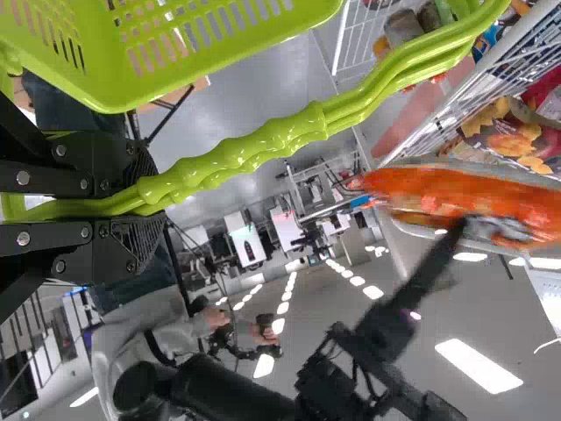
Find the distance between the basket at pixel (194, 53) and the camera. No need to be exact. Roughly 32 cm
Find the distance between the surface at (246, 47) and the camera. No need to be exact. Roughly 31 cm
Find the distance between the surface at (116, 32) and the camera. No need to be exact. Roughly 31 cm
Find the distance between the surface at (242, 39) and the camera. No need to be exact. Roughly 31 cm
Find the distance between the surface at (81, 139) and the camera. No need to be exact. Roughly 14 cm
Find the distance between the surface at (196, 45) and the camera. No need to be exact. Roughly 32 cm
